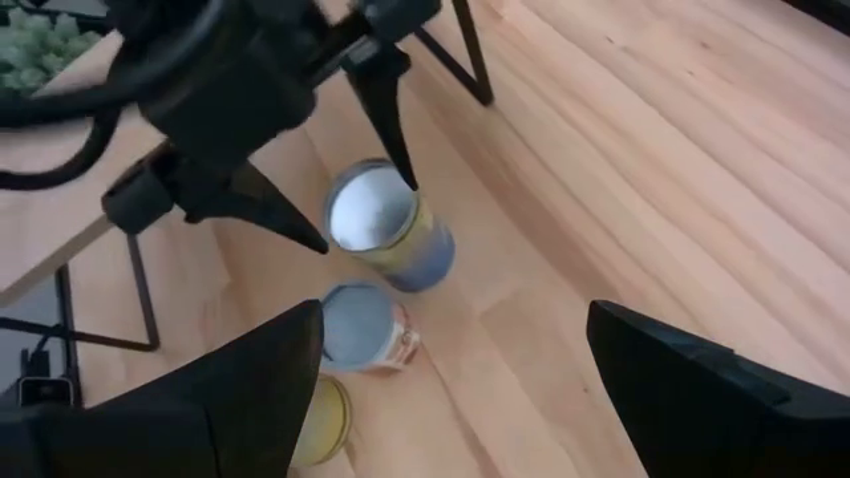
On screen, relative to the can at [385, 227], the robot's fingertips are lower.
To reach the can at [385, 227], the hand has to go left.
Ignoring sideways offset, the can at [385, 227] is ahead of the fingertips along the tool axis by 6.6 in.
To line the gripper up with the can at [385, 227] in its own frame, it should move 1.3 in to the left and 1.3 in down.
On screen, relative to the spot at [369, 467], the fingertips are higher.
